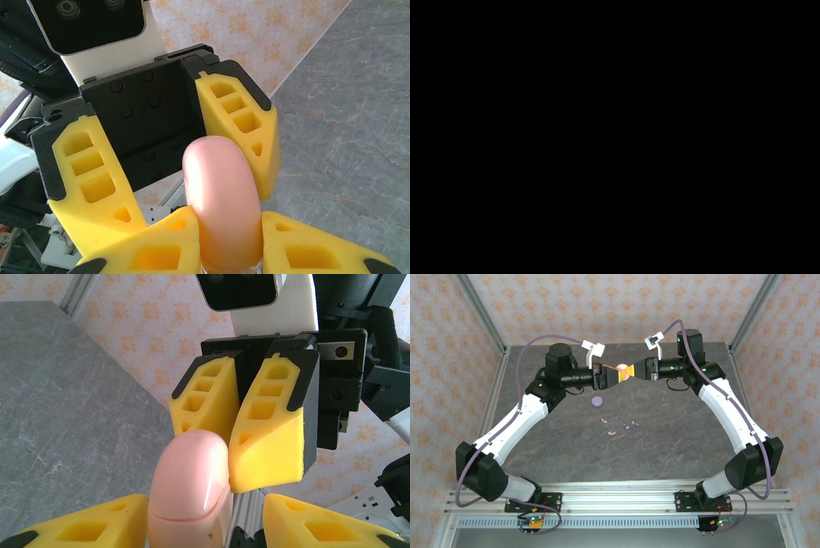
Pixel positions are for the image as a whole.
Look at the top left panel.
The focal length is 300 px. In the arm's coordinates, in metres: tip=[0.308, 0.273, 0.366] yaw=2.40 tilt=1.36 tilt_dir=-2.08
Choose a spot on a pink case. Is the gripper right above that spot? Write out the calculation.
Pink case: at (219, 177)
Spot straight below the gripper: (234, 225)
Error right in the picture ≈ 0.009 m, after correcting for the viewing angle (in raw pixels, the point is left of the landing spot)
Error up in the picture ≈ 0.007 m
Picture right, in the arm's axes = (cos(yaw), sin(yaw)) = (cos(2.40), sin(2.40)) = (-0.737, 0.675)
Picture up, in the arm's axes = (-sin(yaw), cos(yaw)) = (-0.675, -0.737)
Move = error right · picture right + error up · picture up = 0.009 · (-0.737, 0.675) + 0.007 · (-0.675, -0.737) = (-0.011, 0.001) m
New position = tip + move = (0.308, 0.273) + (-0.011, 0.001) = (0.297, 0.274) m
Distance to move = √((-0.011)² + 0.001²) = 0.011 m
Lined up (within 0.02 m)? 0.011 < 0.02, so yes
